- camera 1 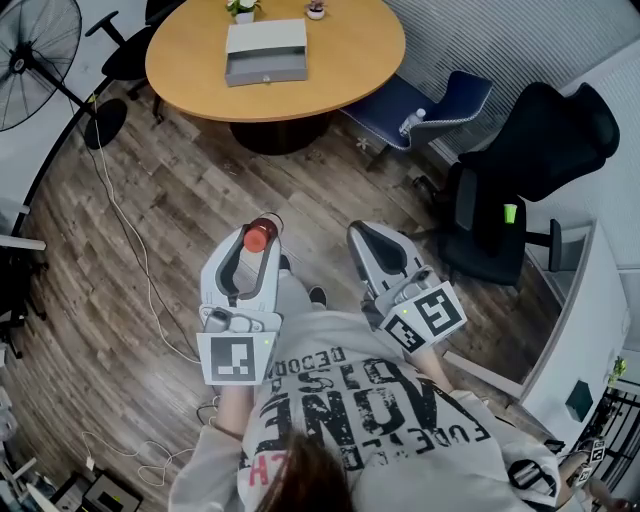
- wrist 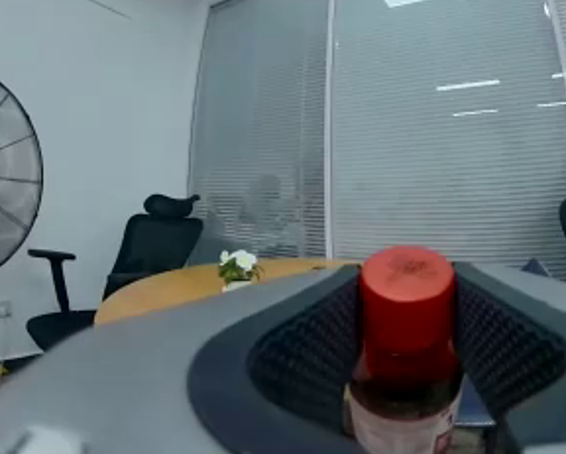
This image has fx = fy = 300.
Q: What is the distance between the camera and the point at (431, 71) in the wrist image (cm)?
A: 101.7
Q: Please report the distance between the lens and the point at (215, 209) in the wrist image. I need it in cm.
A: 197.3
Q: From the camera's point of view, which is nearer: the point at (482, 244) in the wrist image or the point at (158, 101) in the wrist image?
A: point at (482, 244) in the wrist image
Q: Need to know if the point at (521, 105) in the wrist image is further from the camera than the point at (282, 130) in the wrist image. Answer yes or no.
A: No.
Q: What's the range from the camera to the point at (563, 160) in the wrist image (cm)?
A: 75.1
